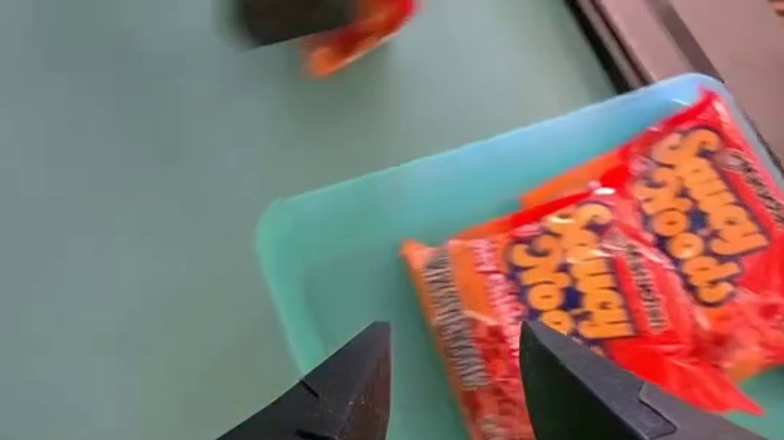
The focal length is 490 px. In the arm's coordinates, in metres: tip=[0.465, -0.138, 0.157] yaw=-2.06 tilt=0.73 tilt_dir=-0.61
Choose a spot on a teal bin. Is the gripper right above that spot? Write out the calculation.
Teal bin: pixel (333, 254)
Going straight down, the gripper lands at: (409, 407)
Gap right in the picture ~ -0.045 m
Gap up in the picture ~ 0.079 m
Picture right, in the arm's axes = (cos(yaw), sin(yaw)) = (cos(-2.06), sin(-2.06)) = (-0.470, -0.883)
Picture up, in the arm's axes = (-sin(yaw), cos(yaw)) = (0.883, -0.470)
Move = gap right * picture right + gap up * picture up = -0.045 * (-0.470, -0.883) + 0.079 * (0.883, -0.470) = (0.091, 0.003) m
Target = tip + move = (0.465, -0.138) + (0.091, 0.003) = (0.556, -0.135) m
Length of the move = sqrt(0.091**2 + 0.003**2) = 0.091 m
Lined up (within 0.02 m)? 0.091 >= 0.02, so no
